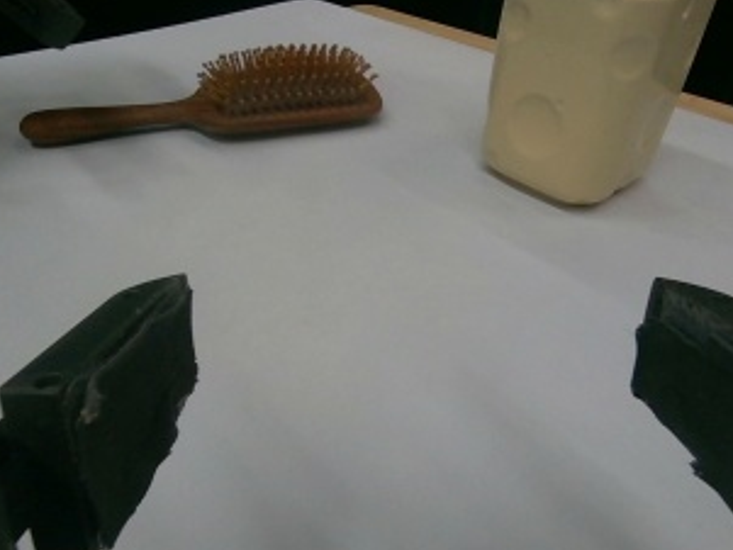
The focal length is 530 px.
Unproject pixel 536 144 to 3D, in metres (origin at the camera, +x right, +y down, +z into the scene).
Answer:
(0.091, -0.070, 0.285)

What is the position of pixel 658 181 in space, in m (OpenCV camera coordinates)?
(0.177, -0.057, 0.321)

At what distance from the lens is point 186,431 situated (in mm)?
183

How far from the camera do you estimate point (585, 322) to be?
0.227 metres

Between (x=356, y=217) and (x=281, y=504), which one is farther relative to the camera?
(x=356, y=217)

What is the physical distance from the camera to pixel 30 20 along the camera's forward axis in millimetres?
260

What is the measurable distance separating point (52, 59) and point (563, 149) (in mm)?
455

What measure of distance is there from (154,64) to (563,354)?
42.7 centimetres

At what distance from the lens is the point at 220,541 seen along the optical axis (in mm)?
155

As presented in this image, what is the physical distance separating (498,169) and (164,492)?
0.800ft

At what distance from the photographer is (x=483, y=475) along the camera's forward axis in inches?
6.78

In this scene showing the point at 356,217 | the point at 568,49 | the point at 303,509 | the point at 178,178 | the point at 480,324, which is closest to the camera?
the point at 303,509

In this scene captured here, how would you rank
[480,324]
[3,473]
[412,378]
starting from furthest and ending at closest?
[480,324]
[412,378]
[3,473]

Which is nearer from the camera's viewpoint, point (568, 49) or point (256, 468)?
point (256, 468)

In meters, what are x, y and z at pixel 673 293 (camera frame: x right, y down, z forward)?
(0.048, 0.003, 0.084)

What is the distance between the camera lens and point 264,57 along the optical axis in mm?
367

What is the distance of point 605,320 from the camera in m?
0.229

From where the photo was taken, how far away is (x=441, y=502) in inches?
6.51

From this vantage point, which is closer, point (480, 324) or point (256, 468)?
point (256, 468)

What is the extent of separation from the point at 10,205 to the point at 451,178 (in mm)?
252

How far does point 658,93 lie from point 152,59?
1.360ft

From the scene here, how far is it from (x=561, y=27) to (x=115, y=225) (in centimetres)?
24.3

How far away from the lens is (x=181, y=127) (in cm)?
36.8
